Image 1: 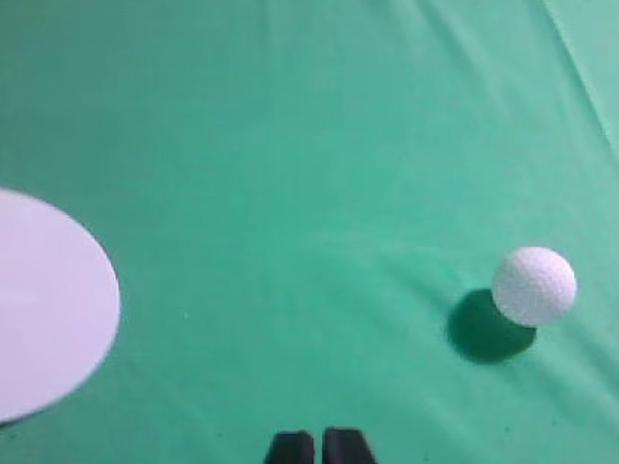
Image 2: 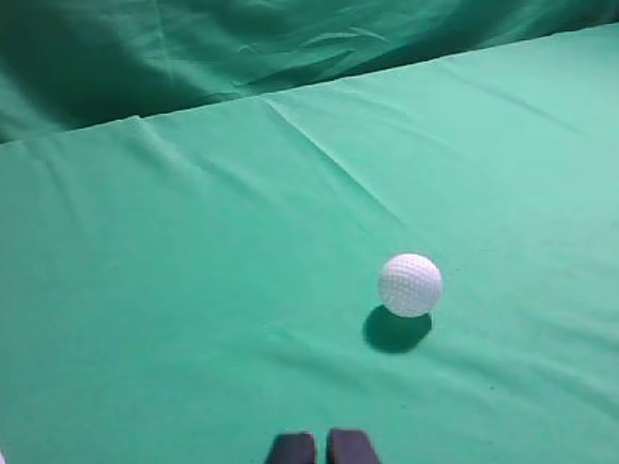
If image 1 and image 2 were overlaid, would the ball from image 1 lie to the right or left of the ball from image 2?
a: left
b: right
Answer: b
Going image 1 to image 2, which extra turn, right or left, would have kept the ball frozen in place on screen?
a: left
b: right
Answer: a
